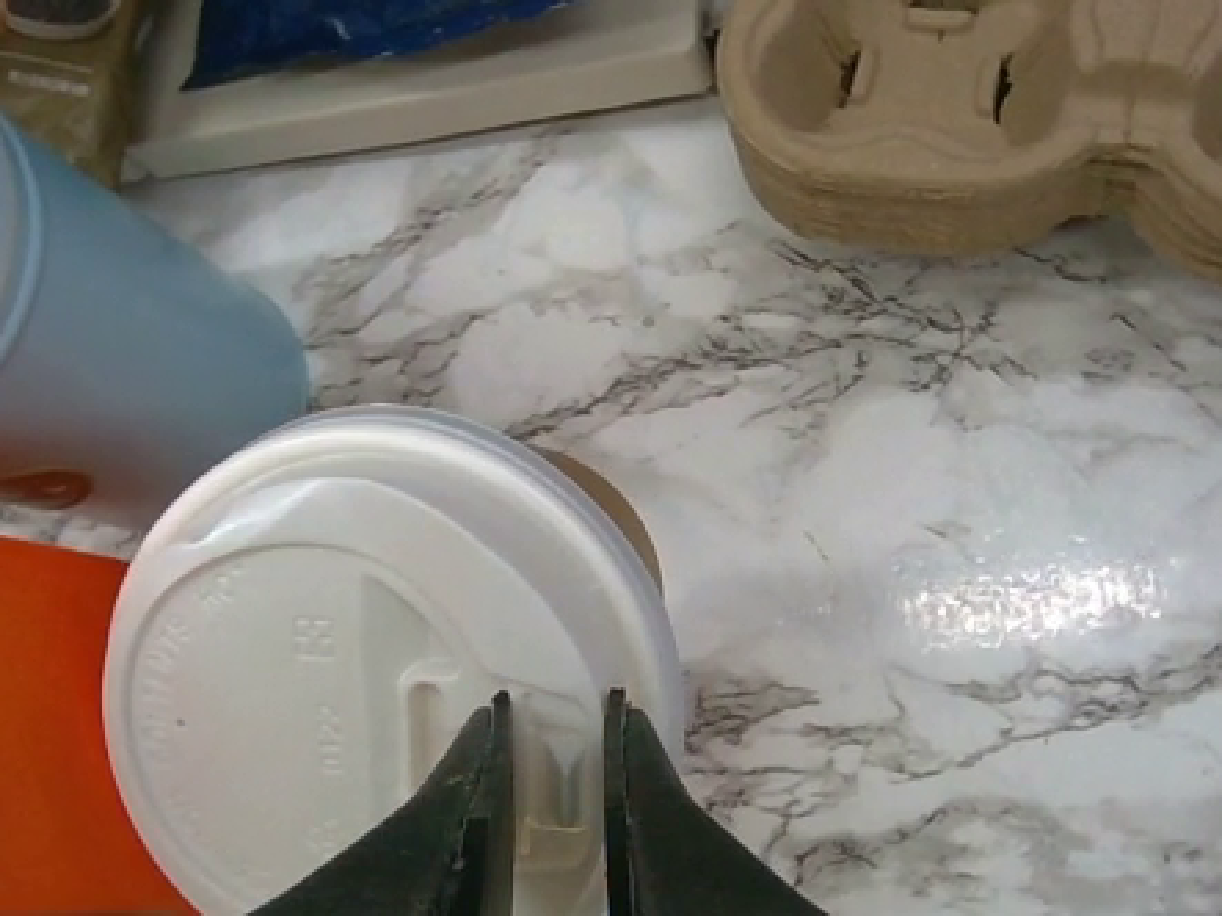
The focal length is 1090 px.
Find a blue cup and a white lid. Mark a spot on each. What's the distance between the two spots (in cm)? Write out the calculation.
Blue cup: at (89, 365), depth: about 30.5 cm
White lid: at (384, 569), depth: about 14.3 cm
Difference in the image plane: about 13.2 cm
Depth difference = 30.5 - 14.3 = 16.2 cm
Straight-line distance = sqrt(difference in the image plane^2 + depth difference^2) = sqrt(13.2^2 + 16.2^2) = 20.9 cm
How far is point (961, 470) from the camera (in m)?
0.345
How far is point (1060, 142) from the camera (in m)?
0.269
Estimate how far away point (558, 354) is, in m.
0.386
